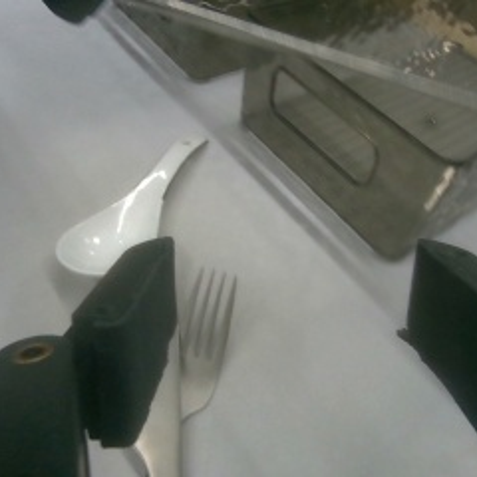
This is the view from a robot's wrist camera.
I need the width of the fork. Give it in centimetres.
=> 2.1
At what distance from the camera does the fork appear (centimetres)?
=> 21.0
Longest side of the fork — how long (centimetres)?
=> 7.3
